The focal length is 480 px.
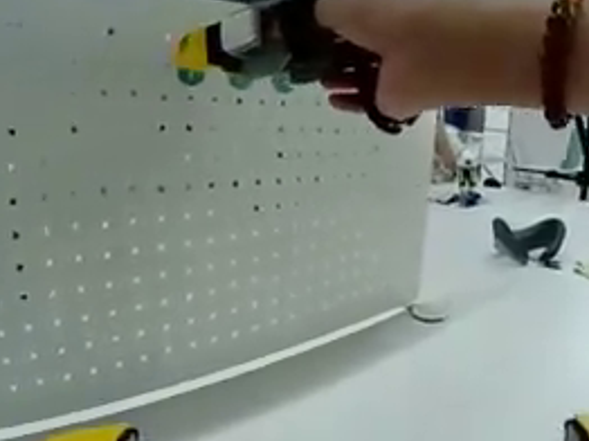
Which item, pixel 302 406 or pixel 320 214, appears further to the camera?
pixel 320 214

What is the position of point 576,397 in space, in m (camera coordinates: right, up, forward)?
(0.302, -0.197, 0.427)

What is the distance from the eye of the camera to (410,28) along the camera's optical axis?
204mm

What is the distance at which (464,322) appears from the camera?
2.085ft

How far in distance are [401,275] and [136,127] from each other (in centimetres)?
42.6

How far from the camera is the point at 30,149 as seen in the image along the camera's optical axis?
1.048 feet

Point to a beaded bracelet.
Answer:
(558, 52)

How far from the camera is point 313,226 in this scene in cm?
52.3

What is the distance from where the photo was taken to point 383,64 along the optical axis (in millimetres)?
230

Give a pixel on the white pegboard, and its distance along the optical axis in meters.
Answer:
(86, 196), 0.357 meters

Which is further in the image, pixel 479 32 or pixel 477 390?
pixel 477 390

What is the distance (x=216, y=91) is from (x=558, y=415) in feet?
1.509

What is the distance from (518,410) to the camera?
16.38 inches

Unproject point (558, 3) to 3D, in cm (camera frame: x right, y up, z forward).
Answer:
(10.6, 8.9, 15.8)

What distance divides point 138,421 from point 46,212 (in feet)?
0.666

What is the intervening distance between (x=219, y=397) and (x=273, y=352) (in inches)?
3.77

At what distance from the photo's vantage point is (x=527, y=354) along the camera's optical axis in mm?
534

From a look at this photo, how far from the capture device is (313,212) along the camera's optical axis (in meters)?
0.519

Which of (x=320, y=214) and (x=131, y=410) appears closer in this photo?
(x=131, y=410)
